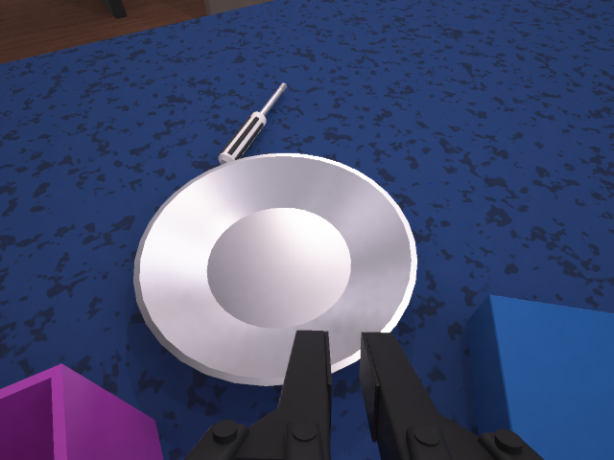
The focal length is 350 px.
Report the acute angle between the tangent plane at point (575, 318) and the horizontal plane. 0°
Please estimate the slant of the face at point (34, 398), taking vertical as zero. 0°
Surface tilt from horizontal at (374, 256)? 34°
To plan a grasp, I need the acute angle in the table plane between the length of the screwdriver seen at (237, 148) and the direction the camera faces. 20°
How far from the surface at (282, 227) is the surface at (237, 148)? 7.9 cm
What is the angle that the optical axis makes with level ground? 51°
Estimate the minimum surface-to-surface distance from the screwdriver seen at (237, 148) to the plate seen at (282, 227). 2.1 cm
